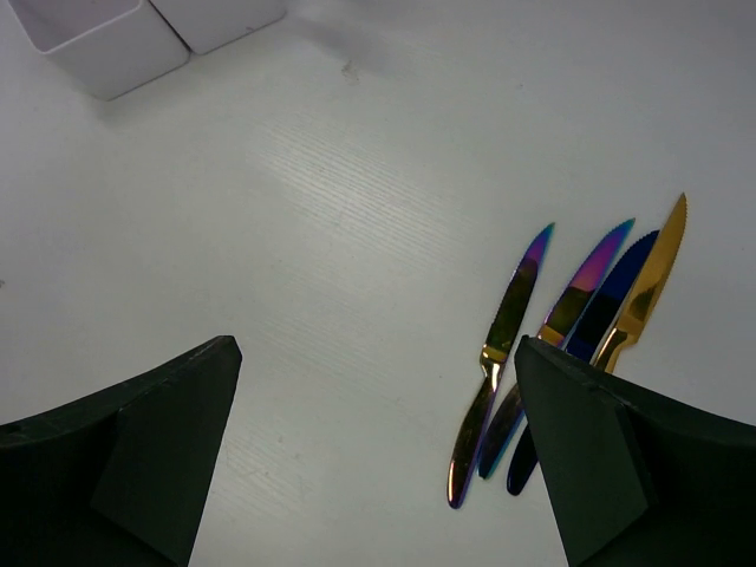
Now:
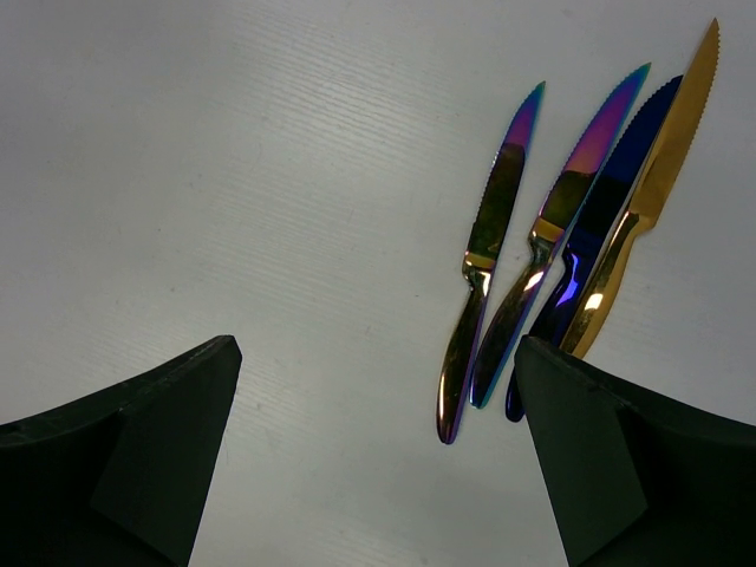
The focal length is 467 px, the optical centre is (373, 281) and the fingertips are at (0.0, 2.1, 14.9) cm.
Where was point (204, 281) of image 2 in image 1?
[269, 344]
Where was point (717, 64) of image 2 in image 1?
[685, 225]
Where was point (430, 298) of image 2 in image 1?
[451, 380]
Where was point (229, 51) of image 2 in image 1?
[317, 172]
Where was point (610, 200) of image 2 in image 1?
[603, 315]
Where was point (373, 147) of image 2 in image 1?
[418, 255]
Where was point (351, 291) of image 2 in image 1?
[387, 366]
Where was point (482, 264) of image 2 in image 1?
[496, 357]
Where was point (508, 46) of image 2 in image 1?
[528, 194]
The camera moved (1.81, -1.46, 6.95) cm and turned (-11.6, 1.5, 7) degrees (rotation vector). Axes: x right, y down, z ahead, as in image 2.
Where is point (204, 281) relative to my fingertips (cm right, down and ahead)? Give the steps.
Match in image 1: (269, 344)
Lens distortion: small
With the camera's turn undone = (269, 344) rotated by (11.6, -1.5, -7) degrees = (260, 262)
Parallax in x = 260 - 204 = 56 px
Pixels from centre = 260 - 373 = -113 px
Depth = (focal length * move right - pixels from centre * move ahead) / parallax = (467 * 1.81 - (-113) * 6.95) / 56 = (845.27 - (-785.35)) / 56 = 1630.62 / 56 = 29.1 cm
Right of the camera = (x - centre x) * depth / focal length = (204 - 373) * 29.1 / 467 = -10.5 cm
Down from the camera = (y - centre y) * depth / focal length = (281 - 281) * 29.1 / 467 = 0.0 cm
From the fingertips = (right, down, depth) - fingertips = (-10.5, 0.0, 29.1) - (0.0, 2.1, 14.9) = (-10.5, -2.1, 14.2) cm
Between the fingers? no
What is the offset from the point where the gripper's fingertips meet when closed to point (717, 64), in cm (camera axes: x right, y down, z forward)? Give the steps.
Match in image 1: (685, 225)
Lens distortion: small
With the camera's turn undone = (685, 225) rotated by (11.6, -1.5, -7) degrees = (669, 88)
Parallax in x = 669 - 717 = -48 px
Pixels from centre = 669 - 373 = 296 px
Depth = (focal length * move right - pixels from centre * move ahead) / parallax = (467 * 1.81 - 296 * 6.95) / (-48) = (845.27 - 2057.2) / (-48) = -1211.93 / (-48) = 25.2 cm
Right of the camera ≈ 18.9 cm
Down from the camera ≈ -11.9 cm
From the fingertips = (right, down, depth) - fingertips = (18.9, -11.9, 25.2) - (0.0, 2.1, 14.9) = (18.9, -14.0, 10.3) cm
Between the fingers? no
